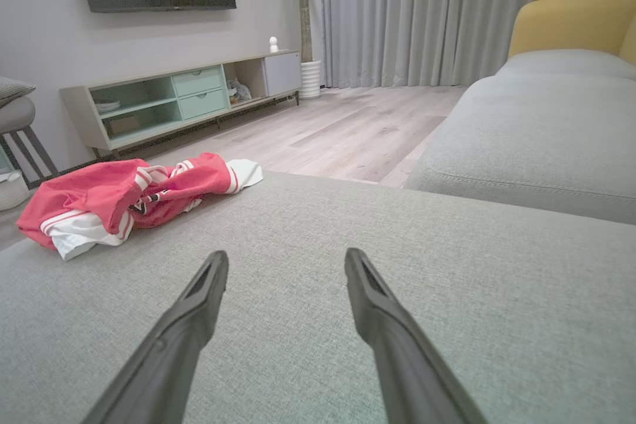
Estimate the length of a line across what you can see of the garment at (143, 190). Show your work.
Real size ≈ 25.4 cm
Edge pixels: (25, 233), (224, 162)
Size in the image = sqrt((224 - 25)^2 + (233 - 162)^2) = 211 px
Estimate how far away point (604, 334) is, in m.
0.16
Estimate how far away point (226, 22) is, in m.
2.40
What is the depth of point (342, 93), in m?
3.19
